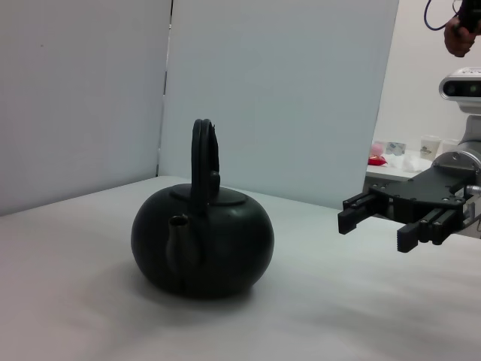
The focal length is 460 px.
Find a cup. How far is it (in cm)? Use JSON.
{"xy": [430, 142], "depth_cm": 189.5}
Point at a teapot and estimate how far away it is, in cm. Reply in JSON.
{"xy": [203, 236], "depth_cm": 36.5}
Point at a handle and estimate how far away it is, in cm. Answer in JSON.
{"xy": [206, 180], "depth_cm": 38.2}
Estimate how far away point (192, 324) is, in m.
0.360
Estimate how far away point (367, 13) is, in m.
0.739
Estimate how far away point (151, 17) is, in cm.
78.1
